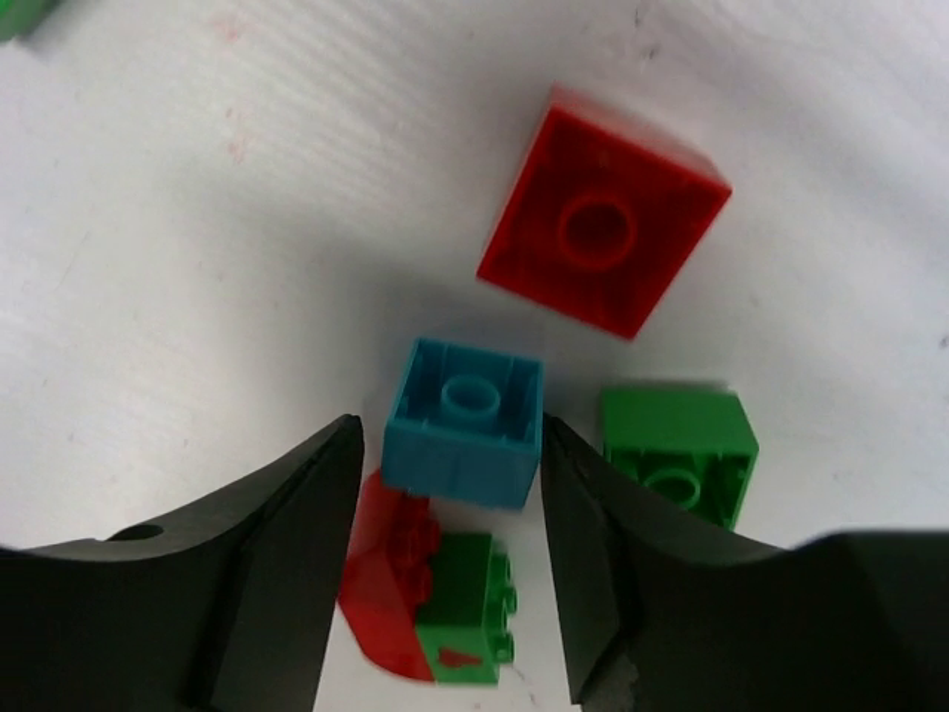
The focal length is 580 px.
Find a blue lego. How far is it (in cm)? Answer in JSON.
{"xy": [466, 422], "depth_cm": 12.0}
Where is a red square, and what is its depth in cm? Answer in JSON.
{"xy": [614, 200], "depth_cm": 9.4}
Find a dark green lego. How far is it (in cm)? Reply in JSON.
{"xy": [684, 441], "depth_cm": 12.2}
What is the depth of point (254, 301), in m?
0.14
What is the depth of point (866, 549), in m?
0.03
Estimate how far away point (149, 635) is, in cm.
5.5
